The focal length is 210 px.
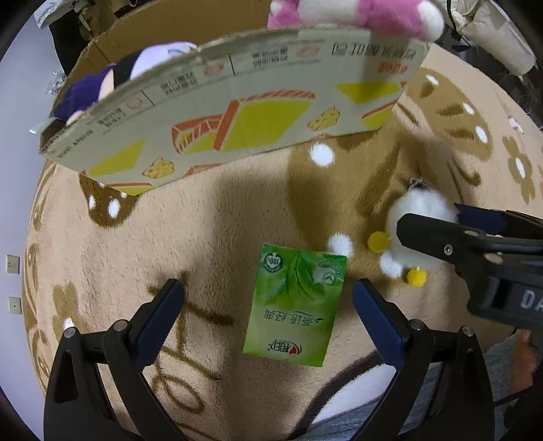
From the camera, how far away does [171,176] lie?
156 millimetres

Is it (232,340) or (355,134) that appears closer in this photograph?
(232,340)

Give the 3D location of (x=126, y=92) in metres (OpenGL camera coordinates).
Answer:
(-0.062, 0.056, -0.062)

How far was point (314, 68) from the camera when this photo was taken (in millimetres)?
82

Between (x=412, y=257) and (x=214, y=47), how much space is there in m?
0.161

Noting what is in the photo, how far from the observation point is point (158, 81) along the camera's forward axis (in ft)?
0.214

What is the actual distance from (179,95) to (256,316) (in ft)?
0.411

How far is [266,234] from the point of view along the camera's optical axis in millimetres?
151

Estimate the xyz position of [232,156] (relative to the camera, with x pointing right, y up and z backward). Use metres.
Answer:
(-0.028, 0.051, -0.157)

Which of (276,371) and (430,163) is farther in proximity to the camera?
(430,163)

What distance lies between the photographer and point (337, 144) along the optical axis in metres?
0.162

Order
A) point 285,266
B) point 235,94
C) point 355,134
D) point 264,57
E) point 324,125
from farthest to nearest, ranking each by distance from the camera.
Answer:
point 355,134
point 324,125
point 285,266
point 235,94
point 264,57

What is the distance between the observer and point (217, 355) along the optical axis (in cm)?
13.2

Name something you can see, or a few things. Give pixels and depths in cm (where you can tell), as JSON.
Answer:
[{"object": "duck", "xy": [419, 210]}, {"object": "green tissue pack", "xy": [294, 304], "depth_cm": 11.3}, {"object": "cardboard box", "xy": [238, 112], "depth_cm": 10.6}, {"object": "purple plush", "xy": [95, 92]}]

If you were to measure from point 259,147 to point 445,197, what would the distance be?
0.580ft

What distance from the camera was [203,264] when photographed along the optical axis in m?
0.149

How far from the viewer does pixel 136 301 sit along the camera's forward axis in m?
0.145

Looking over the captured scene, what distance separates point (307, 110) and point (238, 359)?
181 millimetres
